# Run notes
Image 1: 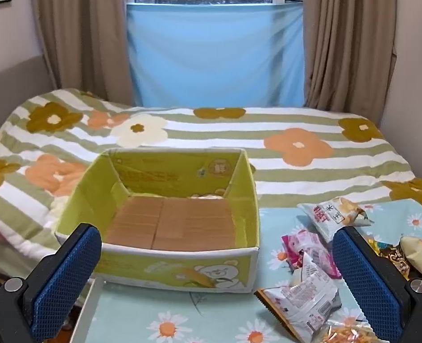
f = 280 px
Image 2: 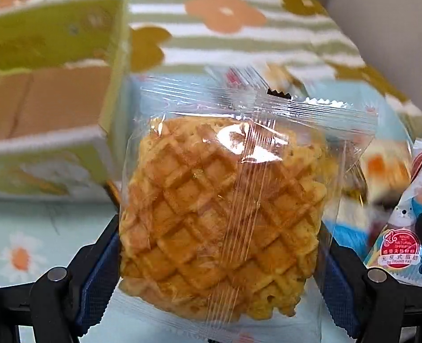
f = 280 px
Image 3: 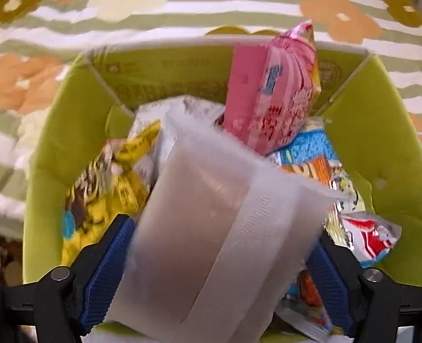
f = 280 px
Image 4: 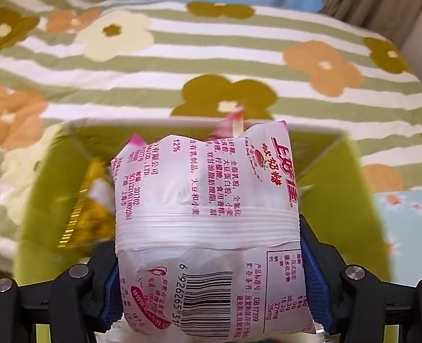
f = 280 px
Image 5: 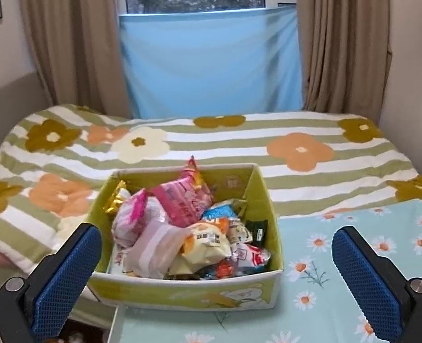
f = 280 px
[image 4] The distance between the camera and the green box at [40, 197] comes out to 22.3cm.
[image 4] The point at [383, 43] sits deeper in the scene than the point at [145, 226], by 92.4cm.
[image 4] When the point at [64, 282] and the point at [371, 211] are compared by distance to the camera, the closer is the point at [64, 282].
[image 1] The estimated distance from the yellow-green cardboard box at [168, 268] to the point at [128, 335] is 14.1cm.
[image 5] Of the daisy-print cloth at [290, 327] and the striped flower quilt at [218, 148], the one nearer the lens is the daisy-print cloth.
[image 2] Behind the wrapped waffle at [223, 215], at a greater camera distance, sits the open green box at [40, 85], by 25.5cm.
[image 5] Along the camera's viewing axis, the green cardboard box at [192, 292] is 37.7cm out.
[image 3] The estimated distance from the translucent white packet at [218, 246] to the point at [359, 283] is 5.1cm.
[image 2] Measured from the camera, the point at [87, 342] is 20.6cm away.
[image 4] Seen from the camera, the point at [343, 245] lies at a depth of 26.1cm.
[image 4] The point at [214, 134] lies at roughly 25.8cm from the camera.
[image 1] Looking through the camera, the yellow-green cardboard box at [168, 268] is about 38.0cm away.
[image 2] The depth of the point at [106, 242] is 9.6cm.
